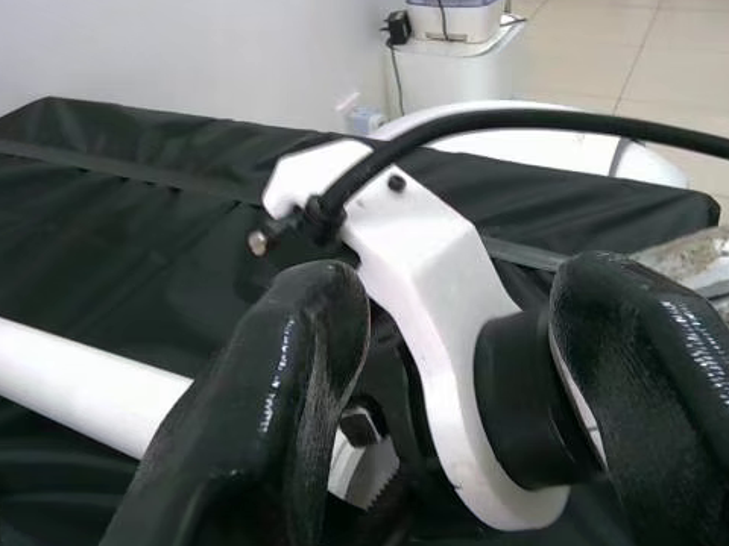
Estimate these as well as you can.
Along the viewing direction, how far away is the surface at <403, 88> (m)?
1.090 m
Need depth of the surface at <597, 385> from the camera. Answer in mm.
89 mm
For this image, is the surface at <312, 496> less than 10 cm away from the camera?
yes
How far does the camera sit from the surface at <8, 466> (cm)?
27.0 cm
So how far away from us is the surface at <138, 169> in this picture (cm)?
48.0 cm
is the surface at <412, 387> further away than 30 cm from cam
no
